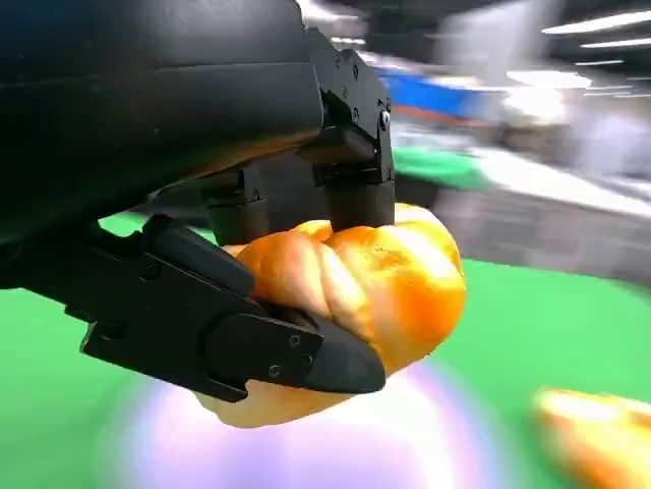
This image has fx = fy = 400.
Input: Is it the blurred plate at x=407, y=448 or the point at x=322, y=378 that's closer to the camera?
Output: point at x=322, y=378
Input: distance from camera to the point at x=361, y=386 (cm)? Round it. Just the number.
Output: 11
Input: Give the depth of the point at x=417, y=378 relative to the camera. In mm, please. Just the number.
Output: 301
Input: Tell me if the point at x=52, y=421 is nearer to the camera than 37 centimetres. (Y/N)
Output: Y
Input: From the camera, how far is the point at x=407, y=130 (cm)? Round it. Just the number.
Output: 102
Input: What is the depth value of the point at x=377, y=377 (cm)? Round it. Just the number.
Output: 12
